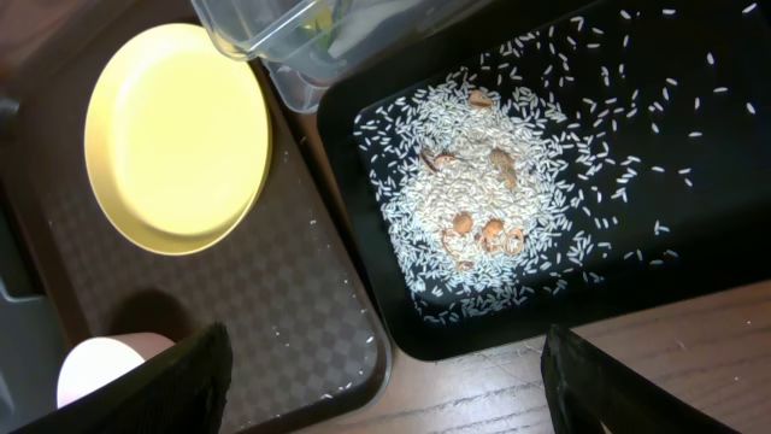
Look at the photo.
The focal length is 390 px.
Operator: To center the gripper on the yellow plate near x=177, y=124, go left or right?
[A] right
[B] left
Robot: B
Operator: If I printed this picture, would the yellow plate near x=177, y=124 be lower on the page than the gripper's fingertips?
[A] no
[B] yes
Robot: A
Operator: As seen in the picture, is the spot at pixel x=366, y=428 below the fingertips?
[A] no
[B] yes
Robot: B
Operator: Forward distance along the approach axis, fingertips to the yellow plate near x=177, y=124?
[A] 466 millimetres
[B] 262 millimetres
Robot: B
